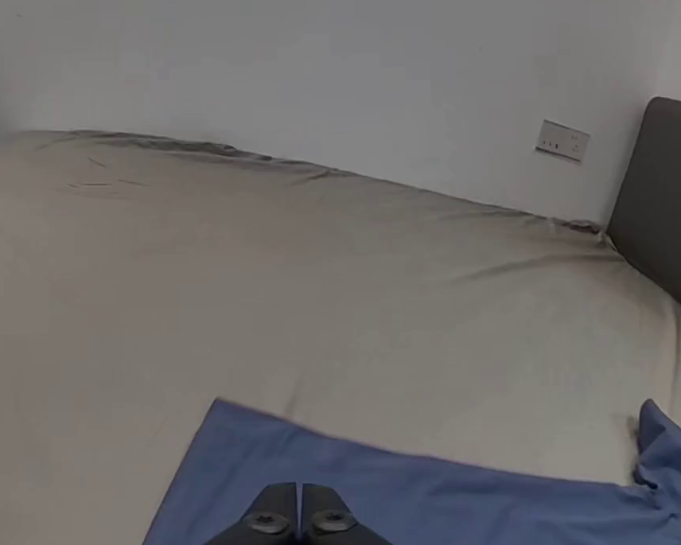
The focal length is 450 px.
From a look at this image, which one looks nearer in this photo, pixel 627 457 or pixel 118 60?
pixel 627 457

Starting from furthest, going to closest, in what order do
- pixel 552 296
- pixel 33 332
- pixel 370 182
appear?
pixel 370 182
pixel 552 296
pixel 33 332

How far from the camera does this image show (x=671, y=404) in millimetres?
563

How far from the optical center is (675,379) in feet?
2.079

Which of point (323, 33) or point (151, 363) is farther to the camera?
point (323, 33)

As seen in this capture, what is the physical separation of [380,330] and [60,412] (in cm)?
40.0

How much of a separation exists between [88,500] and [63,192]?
0.732 m

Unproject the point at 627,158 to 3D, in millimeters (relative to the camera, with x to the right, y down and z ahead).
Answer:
(955, -379, 1293)

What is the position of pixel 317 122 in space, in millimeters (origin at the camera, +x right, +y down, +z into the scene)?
(-64, -435, 1265)

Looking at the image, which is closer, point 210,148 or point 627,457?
point 627,457

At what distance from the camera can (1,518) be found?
0.240 meters

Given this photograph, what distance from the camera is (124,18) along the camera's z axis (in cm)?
110.0

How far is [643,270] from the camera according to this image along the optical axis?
1146mm

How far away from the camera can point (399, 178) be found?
4.413 feet

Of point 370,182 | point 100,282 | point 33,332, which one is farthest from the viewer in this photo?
point 370,182

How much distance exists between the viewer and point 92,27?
1102 mm

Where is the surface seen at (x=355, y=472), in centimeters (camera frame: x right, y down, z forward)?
(1.5, 17.8, 37.8)

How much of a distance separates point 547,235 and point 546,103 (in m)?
0.412

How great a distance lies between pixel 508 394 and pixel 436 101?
96.5 centimetres

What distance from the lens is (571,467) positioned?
1.396 ft

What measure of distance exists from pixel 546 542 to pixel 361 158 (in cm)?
114.5

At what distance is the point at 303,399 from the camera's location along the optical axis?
44.8cm

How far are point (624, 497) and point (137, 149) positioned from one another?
51.68 inches
